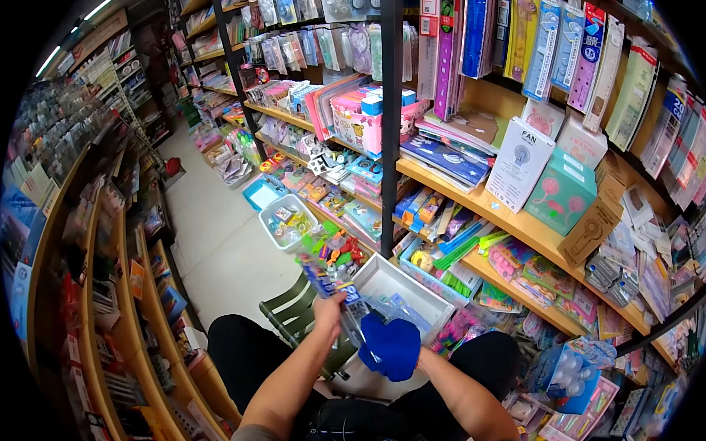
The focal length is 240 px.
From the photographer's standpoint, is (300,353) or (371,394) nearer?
(300,353)

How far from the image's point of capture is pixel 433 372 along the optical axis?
1.197 feet

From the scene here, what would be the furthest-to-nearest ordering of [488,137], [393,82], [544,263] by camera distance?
[544,263] → [488,137] → [393,82]

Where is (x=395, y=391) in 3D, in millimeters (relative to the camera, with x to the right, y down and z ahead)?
(151, 635, 706)

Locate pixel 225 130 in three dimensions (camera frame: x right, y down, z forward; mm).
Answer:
(-1083, -766, 1707)

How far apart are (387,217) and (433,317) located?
0.466 m

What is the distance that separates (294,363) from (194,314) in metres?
0.930

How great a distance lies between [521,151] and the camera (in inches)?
13.96

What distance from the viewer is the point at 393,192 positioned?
0.662 meters

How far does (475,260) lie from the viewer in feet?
1.962

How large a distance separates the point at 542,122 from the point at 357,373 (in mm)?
992

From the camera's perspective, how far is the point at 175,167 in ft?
6.172

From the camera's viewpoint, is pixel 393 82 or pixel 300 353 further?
pixel 393 82

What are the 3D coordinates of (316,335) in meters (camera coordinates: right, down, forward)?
(-0.070, 0.214, 0.405)

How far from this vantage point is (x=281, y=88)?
32.57 inches

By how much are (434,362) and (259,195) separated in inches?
50.82

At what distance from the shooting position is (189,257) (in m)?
1.167

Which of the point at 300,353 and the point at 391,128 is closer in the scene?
the point at 300,353

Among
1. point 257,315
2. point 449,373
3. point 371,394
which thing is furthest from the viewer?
point 257,315

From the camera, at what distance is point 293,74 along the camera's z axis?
103.4 centimetres

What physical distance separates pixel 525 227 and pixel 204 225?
1591 mm

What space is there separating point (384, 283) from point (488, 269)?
502mm

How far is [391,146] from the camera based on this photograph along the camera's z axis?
52.9 cm
